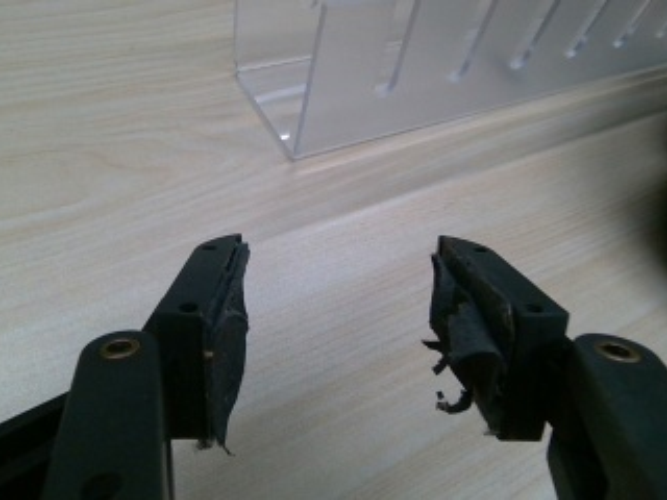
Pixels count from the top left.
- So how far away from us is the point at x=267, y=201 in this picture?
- approx. 18.4 cm
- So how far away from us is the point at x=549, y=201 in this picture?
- approx. 21.9 cm
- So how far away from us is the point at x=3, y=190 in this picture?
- approx. 16.1 cm
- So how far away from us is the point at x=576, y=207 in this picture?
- approx. 22.0 cm
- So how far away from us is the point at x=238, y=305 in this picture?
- approx. 8.8 cm
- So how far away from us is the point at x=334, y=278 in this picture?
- approx. 17.0 cm
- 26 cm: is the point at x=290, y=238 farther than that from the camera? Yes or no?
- no
